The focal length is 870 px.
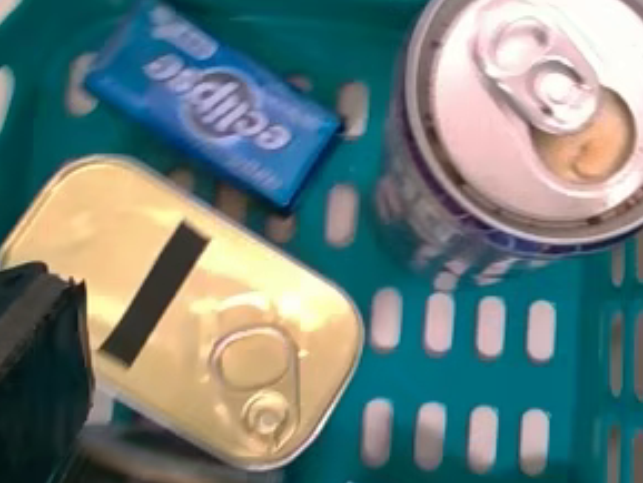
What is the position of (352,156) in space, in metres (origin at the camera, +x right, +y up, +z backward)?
(0.011, 0.030, -0.304)

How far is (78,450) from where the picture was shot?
0.796 feet

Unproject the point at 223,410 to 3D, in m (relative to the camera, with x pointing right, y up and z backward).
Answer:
(-0.026, -0.047, -0.249)

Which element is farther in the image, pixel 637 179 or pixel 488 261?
pixel 488 261

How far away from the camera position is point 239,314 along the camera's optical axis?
25.2 cm

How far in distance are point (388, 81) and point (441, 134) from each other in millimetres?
158

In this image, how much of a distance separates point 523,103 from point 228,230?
12.3cm

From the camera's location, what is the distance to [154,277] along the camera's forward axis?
0.831 feet

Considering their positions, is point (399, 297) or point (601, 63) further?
point (399, 297)

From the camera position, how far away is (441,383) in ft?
0.973

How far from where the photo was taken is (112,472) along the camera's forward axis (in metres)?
0.236

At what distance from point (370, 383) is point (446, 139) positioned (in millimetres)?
160

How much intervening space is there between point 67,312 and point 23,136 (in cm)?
20.1

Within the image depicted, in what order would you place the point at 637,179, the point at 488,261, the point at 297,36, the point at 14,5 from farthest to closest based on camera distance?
the point at 297,36 → the point at 14,5 → the point at 488,261 → the point at 637,179

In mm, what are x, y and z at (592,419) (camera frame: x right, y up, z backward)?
(89, -58, -277)

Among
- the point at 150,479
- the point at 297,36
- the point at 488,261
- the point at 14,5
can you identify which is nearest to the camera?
the point at 488,261

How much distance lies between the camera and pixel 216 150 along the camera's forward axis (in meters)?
0.282

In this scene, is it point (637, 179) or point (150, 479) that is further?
point (150, 479)

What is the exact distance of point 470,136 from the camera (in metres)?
0.151

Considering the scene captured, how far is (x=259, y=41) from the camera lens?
30.6cm

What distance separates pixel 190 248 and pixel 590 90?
0.451ft

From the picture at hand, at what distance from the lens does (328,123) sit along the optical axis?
28.4 centimetres

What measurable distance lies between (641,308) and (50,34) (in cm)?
20.9
